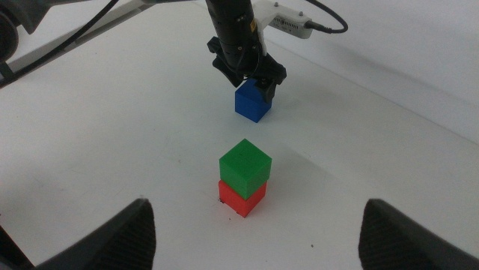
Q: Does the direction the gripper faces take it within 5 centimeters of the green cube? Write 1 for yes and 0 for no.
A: 0
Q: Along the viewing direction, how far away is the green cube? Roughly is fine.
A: Approximately 43 centimeters
